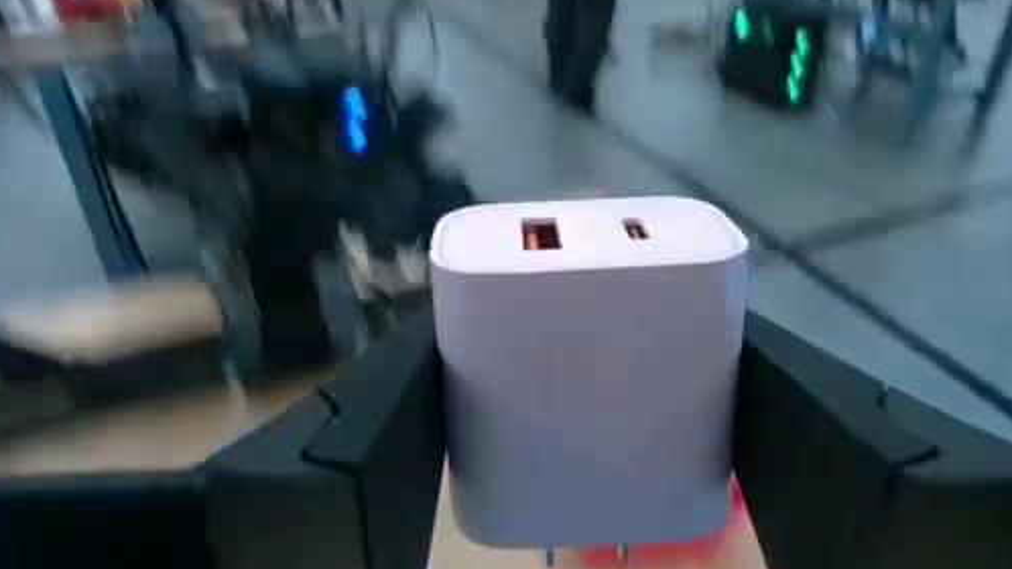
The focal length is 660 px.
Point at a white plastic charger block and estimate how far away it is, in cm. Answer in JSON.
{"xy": [592, 287], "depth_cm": 8.2}
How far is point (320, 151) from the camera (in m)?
0.449
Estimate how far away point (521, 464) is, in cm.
8.8
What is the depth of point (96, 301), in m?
0.667
